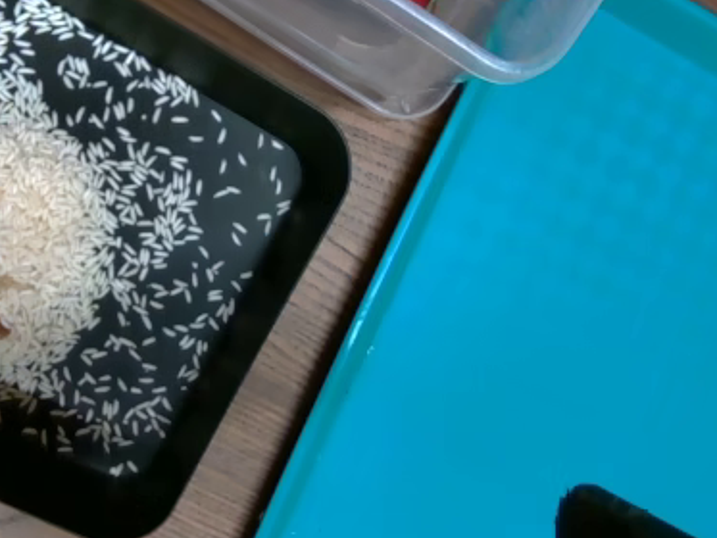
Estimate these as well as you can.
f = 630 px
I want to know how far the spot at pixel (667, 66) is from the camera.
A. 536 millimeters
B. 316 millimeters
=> B
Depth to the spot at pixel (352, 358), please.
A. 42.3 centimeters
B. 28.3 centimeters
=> B
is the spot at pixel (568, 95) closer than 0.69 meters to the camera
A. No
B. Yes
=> B
